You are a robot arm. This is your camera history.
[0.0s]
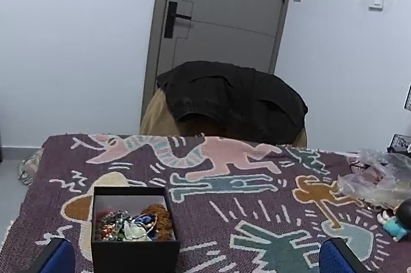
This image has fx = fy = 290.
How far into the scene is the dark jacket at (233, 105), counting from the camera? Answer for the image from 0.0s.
Approximately 89.0 cm.

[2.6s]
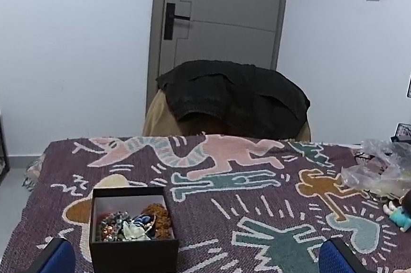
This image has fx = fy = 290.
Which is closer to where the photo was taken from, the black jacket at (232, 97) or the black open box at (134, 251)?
That's the black open box.

